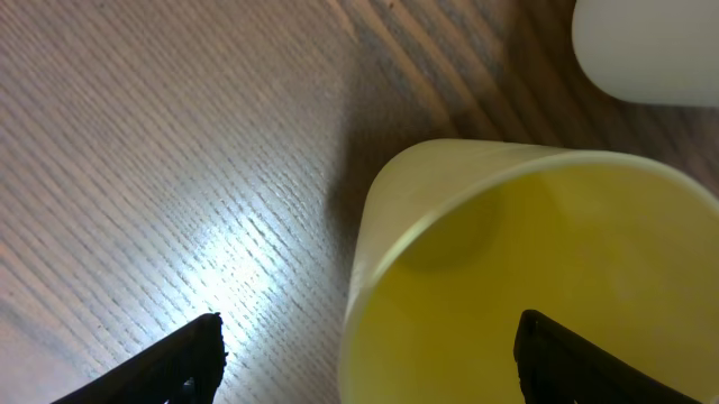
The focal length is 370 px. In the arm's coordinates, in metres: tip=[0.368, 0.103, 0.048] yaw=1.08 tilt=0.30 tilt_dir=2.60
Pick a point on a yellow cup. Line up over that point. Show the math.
Yellow cup: pixel (510, 228)
Going straight down, the gripper lands at: (358, 261)
Gap right in the image ≈ 0.060 m
Gap up in the image ≈ 0.016 m
Image right, in the arm's axes = (cos(yaw), sin(yaw)) = (cos(1.08), sin(1.08)) = (0.471, 0.882)
Image up, in the arm's axes = (-sin(yaw), cos(yaw)) = (-0.882, 0.471)
Move = gap right · image right + gap up · image up = 0.060 · (0.471, 0.882) + 0.016 · (-0.882, 0.471) = (0.014, 0.060) m
Target = tip + move = (0.368, 0.103) + (0.014, 0.060) = (0.382, 0.163) m
Length of the move = √(0.014² + 0.060²) = 0.062 m
Lined up before moving (within 0.02 m)? 0.062 ≥ 0.02, so no
